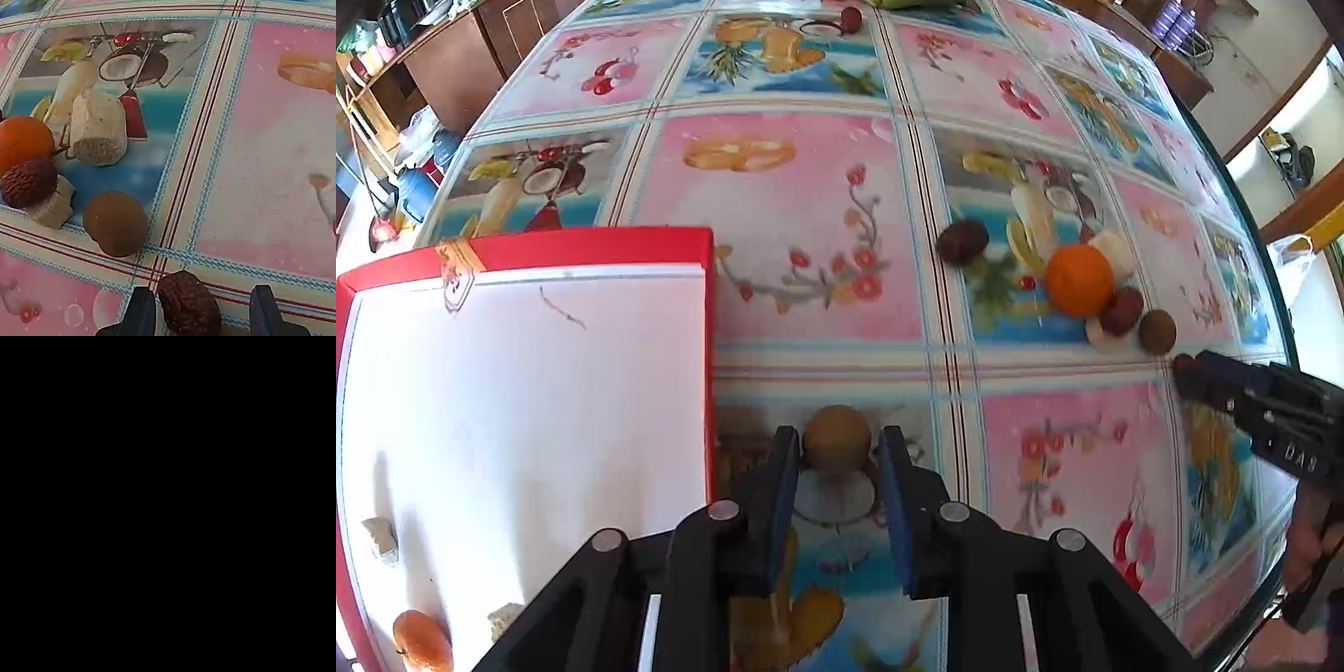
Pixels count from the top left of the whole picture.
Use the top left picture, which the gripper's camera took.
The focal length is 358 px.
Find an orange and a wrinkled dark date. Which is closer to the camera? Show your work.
Orange: at (19, 151), depth: about 14.3 cm
Wrinkled dark date: at (190, 318), depth: about 11.9 cm
Compare the depths: 11.9 < 14.3
Closer: wrinkled dark date
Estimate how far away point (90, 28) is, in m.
0.202
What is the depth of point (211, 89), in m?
0.165
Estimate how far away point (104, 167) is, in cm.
16.1
